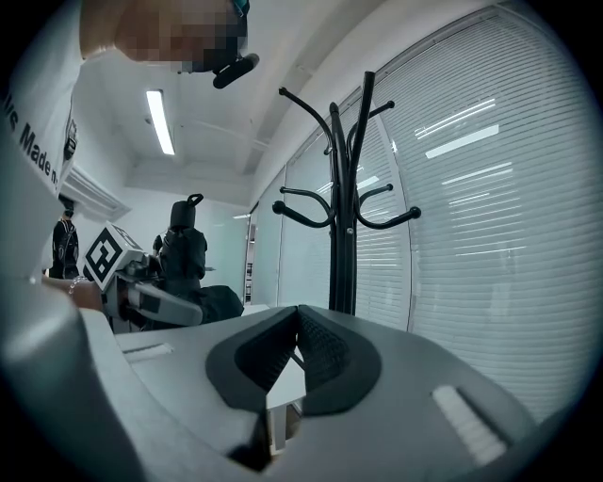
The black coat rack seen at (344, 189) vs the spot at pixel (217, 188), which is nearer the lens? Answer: It's the black coat rack seen at (344, 189).
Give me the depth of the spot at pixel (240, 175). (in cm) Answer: It's about 377 cm away.
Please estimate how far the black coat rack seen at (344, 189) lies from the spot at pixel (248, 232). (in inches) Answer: Best guess: 142 in.
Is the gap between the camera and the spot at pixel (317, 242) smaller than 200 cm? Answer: yes
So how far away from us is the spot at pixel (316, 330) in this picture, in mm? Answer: Depth: 80 mm.
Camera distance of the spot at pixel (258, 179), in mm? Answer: 3286 mm or so.
